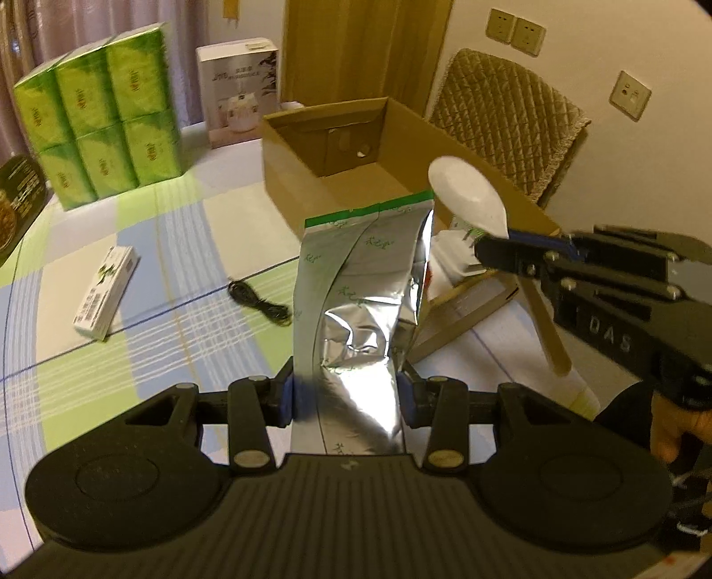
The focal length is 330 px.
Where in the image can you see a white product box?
[240,94]

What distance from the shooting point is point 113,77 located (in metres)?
0.304

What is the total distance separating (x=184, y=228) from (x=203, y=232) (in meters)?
0.031

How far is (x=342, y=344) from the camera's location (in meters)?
0.120

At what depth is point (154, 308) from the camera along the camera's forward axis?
343mm

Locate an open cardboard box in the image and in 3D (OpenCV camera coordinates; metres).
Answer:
(312,178), at (-0.037, -0.103, 0.313)

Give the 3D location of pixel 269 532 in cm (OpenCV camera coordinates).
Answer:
(-1.3, 4.0, 4.1)

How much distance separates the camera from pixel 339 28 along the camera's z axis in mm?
603

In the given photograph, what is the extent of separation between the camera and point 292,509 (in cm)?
4.7

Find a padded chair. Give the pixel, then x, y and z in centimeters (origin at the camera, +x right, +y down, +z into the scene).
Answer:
[512, 120], at (39.7, -40.1, 67.5)

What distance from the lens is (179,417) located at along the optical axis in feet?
0.239

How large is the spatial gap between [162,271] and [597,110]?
2.946ft

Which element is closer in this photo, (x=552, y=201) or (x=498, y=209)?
(x=498, y=209)

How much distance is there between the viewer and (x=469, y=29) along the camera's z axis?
0.683 metres

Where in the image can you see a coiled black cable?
[260,303]

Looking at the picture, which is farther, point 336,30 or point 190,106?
point 190,106

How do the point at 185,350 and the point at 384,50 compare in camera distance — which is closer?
the point at 185,350

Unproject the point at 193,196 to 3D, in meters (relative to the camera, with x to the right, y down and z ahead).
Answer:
(-0.245, -0.137, 0.465)

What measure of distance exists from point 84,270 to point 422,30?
965mm

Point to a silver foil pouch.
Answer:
(363, 294)

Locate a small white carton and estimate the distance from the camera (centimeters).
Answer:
[105, 294], 31.4 centimeters

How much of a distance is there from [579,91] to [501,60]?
213 mm

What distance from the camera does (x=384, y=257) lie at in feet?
0.434
